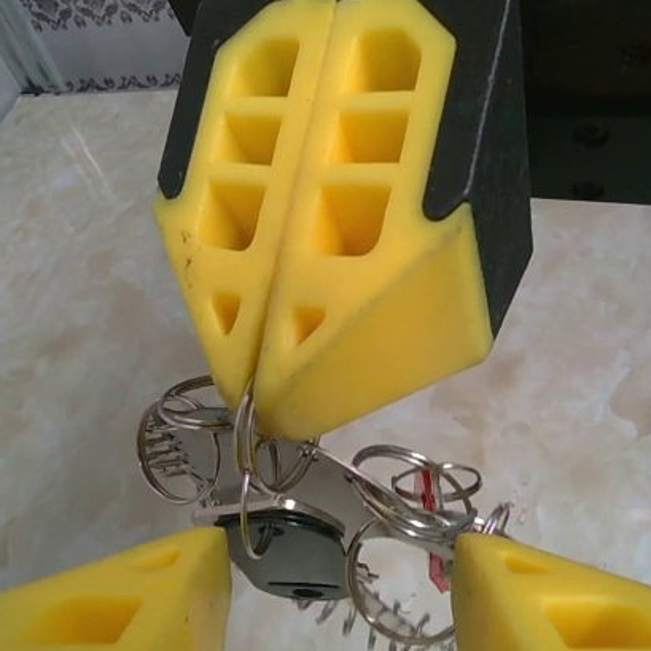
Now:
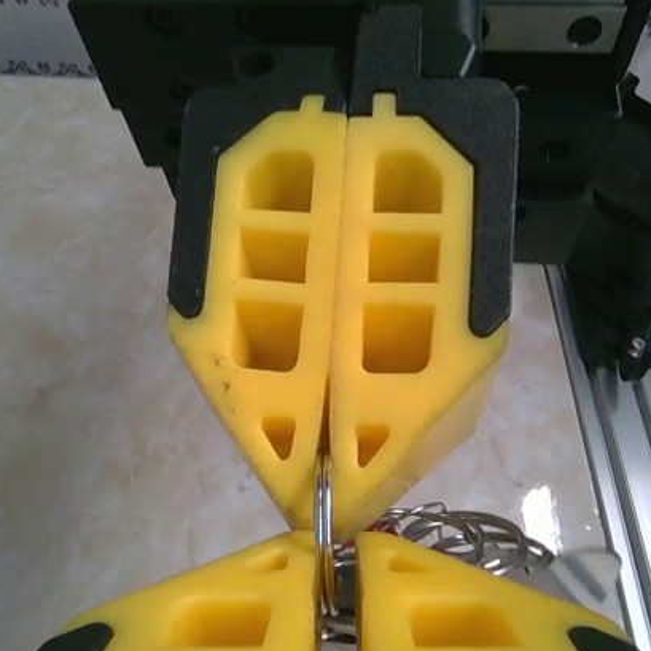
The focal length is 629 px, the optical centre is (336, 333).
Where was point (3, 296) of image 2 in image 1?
[154, 310]
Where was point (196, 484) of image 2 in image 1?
hidden
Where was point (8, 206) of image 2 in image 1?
hidden
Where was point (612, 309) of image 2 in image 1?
out of view
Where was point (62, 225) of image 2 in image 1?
hidden
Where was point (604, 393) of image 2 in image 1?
out of view
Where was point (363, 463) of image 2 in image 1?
moved
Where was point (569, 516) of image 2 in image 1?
out of view
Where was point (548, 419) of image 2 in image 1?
out of view
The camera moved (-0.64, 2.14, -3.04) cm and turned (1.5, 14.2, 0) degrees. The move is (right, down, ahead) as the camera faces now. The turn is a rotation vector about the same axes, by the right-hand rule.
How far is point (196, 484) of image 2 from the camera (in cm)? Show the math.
Match in image 1: hidden, so can't triangulate
Depth by eye ≈ 38.1 cm
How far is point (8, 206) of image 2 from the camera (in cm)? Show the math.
Match in image 1: hidden, so can't triangulate
Depth by eye ≈ 52.9 cm
